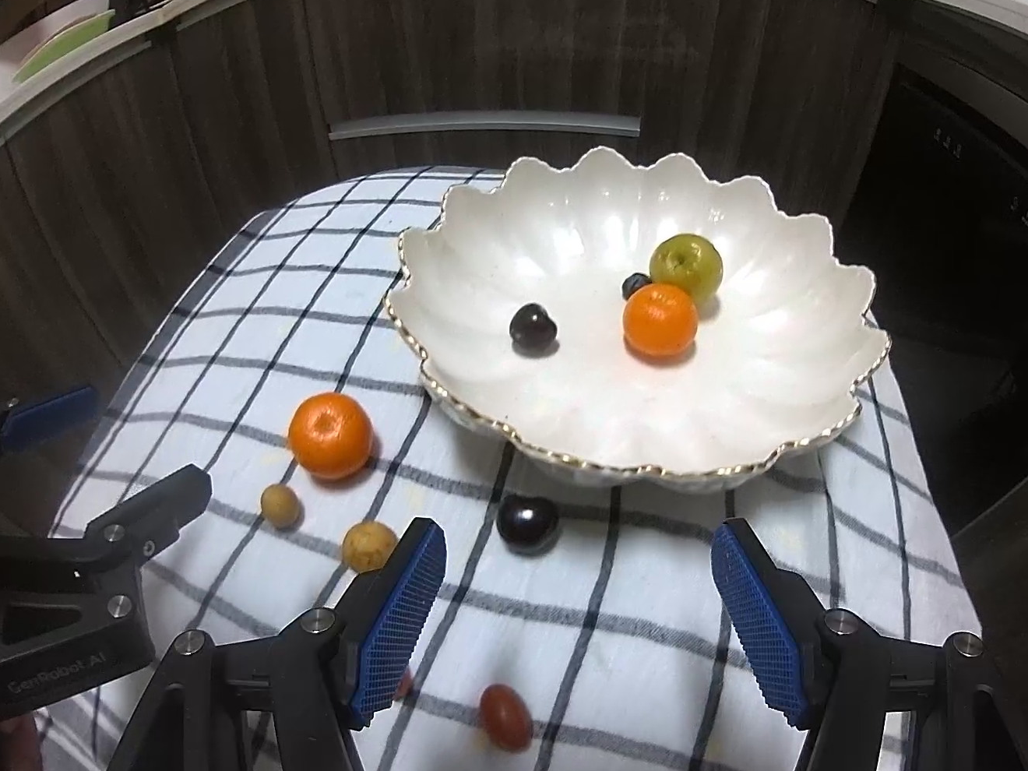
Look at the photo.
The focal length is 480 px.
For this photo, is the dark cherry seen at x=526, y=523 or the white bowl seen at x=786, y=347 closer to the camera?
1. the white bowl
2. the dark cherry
2.
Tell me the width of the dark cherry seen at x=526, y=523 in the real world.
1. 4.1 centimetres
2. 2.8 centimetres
2.
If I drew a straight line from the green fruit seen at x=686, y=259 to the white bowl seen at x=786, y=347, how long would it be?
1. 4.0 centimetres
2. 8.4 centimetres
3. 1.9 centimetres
2.
